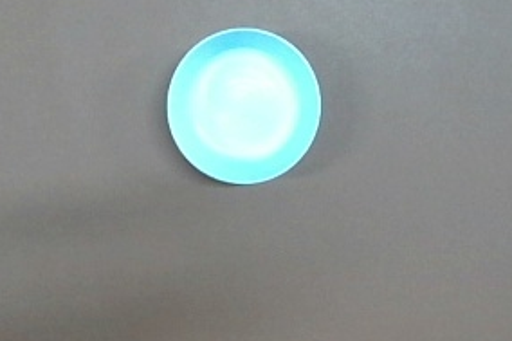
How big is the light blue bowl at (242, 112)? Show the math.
Real size ~ 12.4 cm
Edges: (244, 27), (244, 183)
Apparent size = 183 - 27 = 156 px
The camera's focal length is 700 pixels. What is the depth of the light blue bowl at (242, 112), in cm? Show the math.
Depth = focal length * real size / apparent size = 700 * 12.4 / 156 = 55.6 cm
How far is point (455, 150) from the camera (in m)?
0.59
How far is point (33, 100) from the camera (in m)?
0.59
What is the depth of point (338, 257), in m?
0.61
